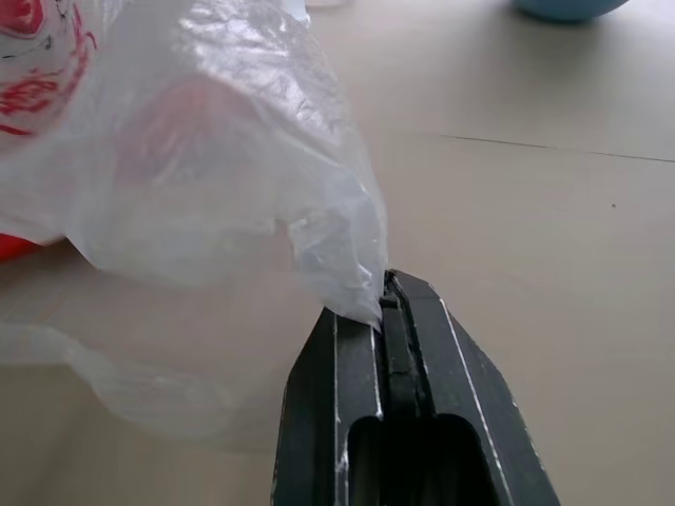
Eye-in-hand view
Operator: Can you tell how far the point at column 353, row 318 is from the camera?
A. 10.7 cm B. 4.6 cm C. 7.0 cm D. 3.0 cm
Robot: C
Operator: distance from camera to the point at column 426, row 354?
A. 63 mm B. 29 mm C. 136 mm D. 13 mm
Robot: A
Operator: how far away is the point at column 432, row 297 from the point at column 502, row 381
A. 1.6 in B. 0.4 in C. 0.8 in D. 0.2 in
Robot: C
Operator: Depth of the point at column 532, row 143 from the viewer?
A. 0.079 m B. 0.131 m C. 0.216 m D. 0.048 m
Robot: C
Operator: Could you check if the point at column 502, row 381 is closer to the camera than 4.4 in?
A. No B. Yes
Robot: B
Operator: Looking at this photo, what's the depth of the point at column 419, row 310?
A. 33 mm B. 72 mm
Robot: B
